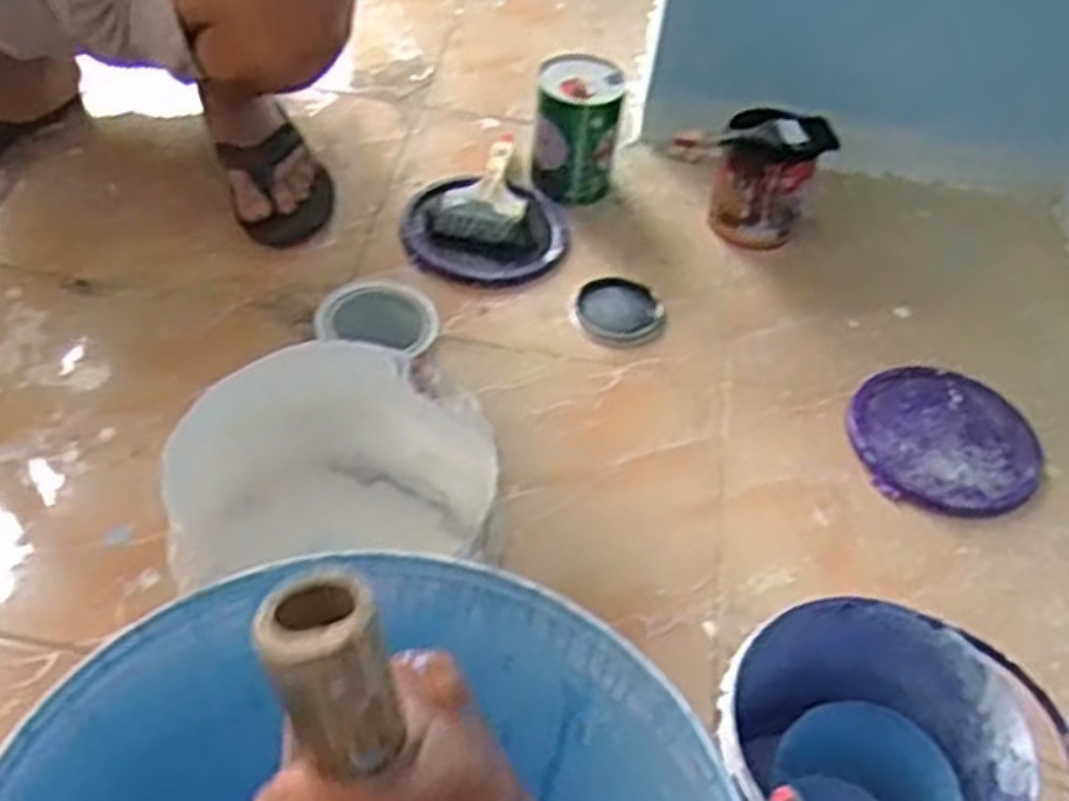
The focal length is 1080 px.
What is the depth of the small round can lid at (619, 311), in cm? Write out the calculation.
Endpoints: (573, 313), (666, 313)
Physical size ≈ 9.8 cm
Size in pixels = 666 - 573 = 93 px
Depth = focal length * physical size / size in pixels = 1080 * 9.8 / 93 = 113.8 cm
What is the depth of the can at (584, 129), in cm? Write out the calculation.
Endpoints: (584, 53), (571, 205)
Physical size ≈ 17.5 cm
Size in pixels = sqrt((584 - 571)^2 + (205 - 53)^2) = 153 px
Depth = focal length * physical size / size in pixels = 1080 * 17.5 / 153 = 123.5 cm
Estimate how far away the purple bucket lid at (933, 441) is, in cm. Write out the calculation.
Endpoints: (849, 441), (1039, 441)
Physical size ≈ 18.6 cm
Size in pixels = 1039 - 849 = 190 px
Depth = focal length * physical size / size in pixels = 1080 * 18.6 / 190 = 105.7 cm
